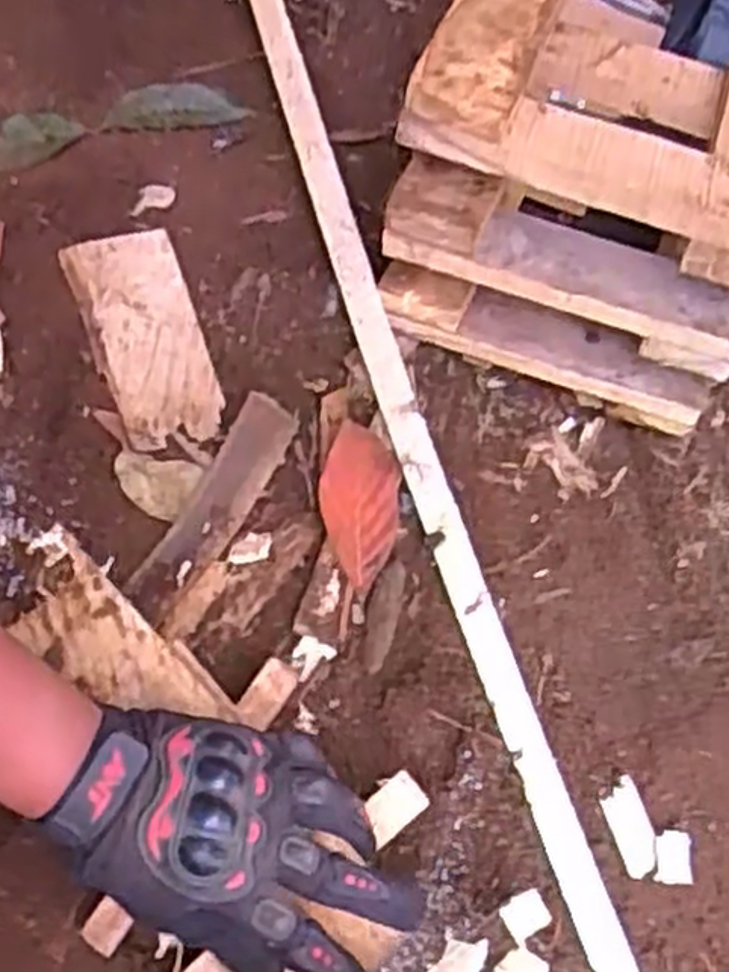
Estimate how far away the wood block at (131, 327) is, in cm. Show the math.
Edges: (115, 235), (188, 441)
Actual span ≈ 15.1 cm
Span in pixels = √((188 - 115)² + (441 - 235)²) = 219 px
Focal length ≈ 1060 px
Distance = focal length · actual span / span in pixels = 1060 · 15.1 / 219 = 73.1 cm
